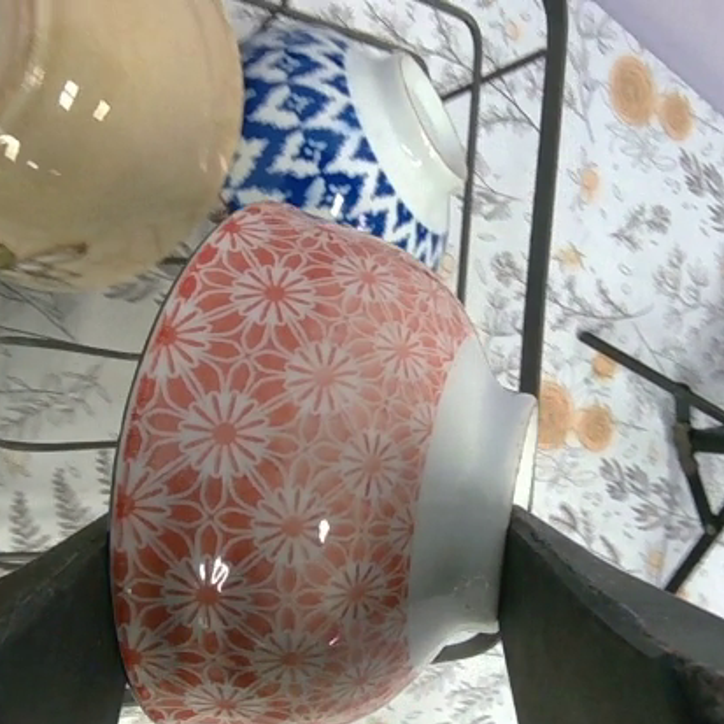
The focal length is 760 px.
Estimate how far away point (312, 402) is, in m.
0.119
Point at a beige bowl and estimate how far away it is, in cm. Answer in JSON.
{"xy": [37, 114], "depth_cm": 18.0}
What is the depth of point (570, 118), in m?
0.426
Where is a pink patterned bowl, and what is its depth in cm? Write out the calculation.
Position in the image: (326, 446)
Edge pixels: (120, 442), (503, 538)
Span in pixels = √((503 − 120)² + (538 − 442)²) = 395 px
Real span ≈ 6.6 cm
Distance from the camera = focal length × real span ÷ span in pixels = 760 × 6.6 ÷ 395 = 12.7 cm
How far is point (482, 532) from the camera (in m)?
0.129
